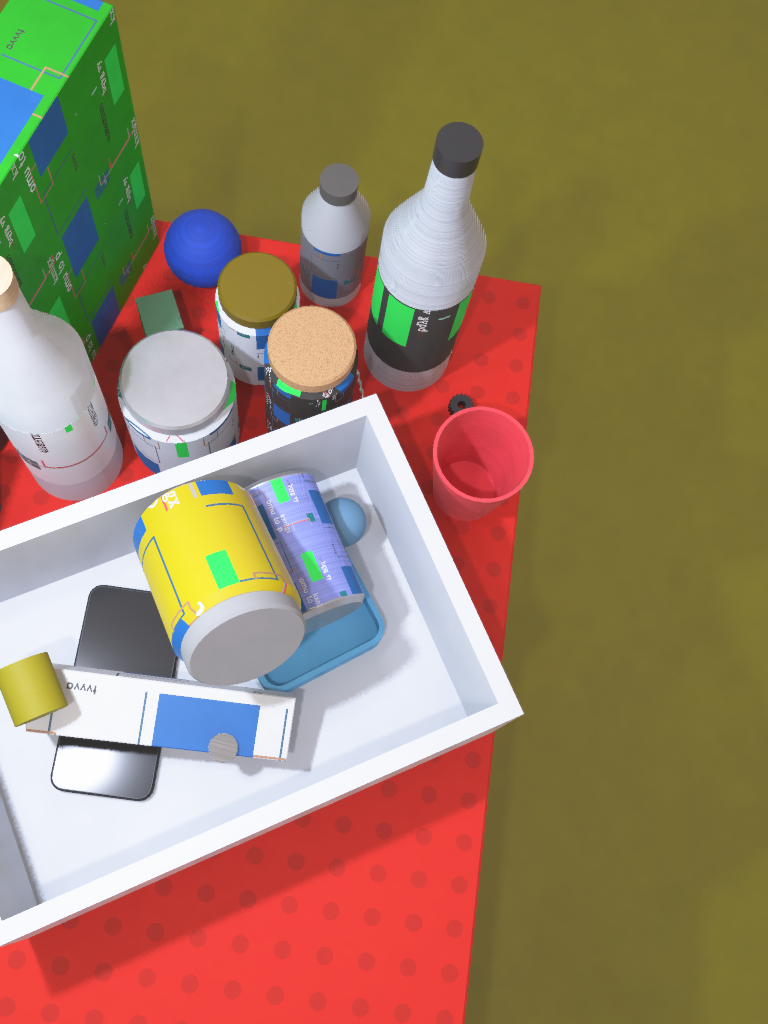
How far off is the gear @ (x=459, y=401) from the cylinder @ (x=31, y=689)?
~428 millimeters
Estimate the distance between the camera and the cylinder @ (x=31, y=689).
~746 millimeters
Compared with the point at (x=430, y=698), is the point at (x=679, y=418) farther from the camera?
Yes
